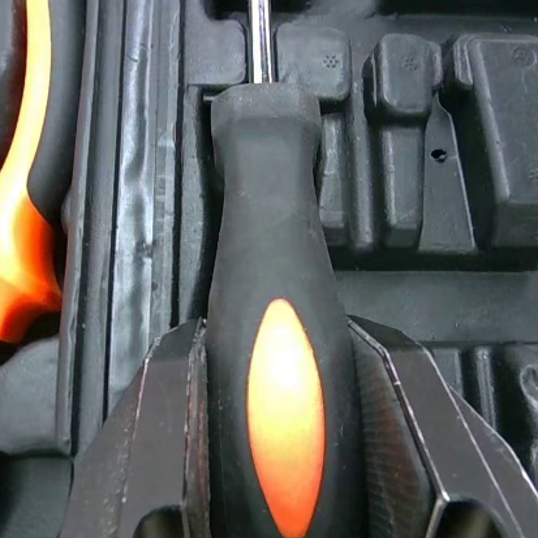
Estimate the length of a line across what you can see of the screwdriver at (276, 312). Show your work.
Physical size ≈ 2.2 cm
Edges: (208, 316), (342, 310)
Size in pixels = √((342 − 208)² + (316 − 310)²) = 134 px
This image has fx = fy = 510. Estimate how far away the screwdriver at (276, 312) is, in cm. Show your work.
Depth = focal length × physical size ÷ size in pixels = 510 × 2.2 ÷ 134 = 8.4 cm
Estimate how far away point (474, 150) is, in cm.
11.8
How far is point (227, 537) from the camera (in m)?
0.072
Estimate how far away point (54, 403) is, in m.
0.096
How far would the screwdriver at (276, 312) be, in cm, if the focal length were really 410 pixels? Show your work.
Depth = focal length × physical size ÷ size in pixels = 410 × 2.2 ÷ 134 = 6.7 cm
